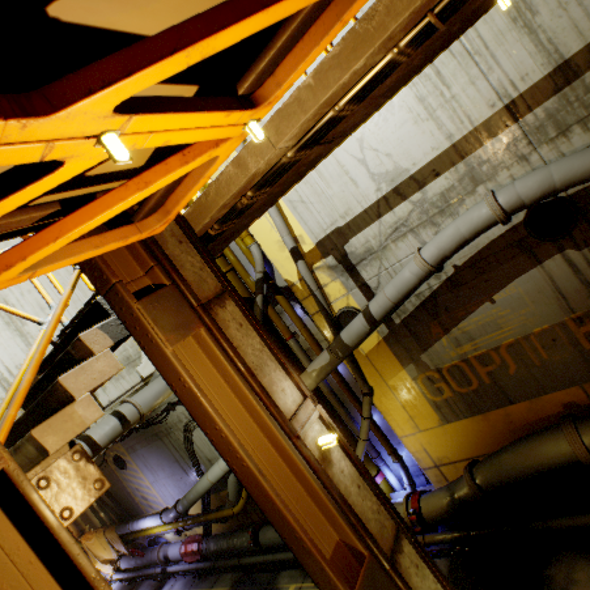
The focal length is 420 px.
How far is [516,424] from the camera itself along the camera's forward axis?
9750 millimetres

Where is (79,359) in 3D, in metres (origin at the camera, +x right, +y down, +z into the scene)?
(-2.05, 0.61, 3.84)

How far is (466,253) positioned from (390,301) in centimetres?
188

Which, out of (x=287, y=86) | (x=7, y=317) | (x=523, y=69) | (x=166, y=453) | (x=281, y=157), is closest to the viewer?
(x=287, y=86)

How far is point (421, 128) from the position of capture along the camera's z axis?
8352mm

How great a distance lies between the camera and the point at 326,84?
10.6 ft

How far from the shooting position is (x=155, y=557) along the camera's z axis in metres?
17.9

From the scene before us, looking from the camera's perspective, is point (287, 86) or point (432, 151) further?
point (432, 151)

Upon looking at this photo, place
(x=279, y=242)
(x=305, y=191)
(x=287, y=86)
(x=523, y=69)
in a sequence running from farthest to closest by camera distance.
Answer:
1. (x=279, y=242)
2. (x=305, y=191)
3. (x=523, y=69)
4. (x=287, y=86)

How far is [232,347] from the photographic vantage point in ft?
12.4

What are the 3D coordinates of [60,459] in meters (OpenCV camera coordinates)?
(-1.80, 1.26, 3.08)

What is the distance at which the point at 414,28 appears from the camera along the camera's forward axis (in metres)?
3.13

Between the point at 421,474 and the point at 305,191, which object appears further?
the point at 421,474

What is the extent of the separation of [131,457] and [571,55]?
1949cm

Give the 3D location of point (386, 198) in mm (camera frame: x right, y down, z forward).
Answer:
(1934, -2061, 9125)

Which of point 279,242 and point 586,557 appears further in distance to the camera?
point 279,242

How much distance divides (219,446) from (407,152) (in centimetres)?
723

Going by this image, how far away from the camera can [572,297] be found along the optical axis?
27.3ft

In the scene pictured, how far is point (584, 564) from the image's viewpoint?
770cm

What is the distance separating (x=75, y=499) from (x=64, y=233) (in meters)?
2.09

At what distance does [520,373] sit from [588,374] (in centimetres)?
117

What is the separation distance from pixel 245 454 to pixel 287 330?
8.43 m

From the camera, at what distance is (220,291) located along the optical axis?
4114 millimetres
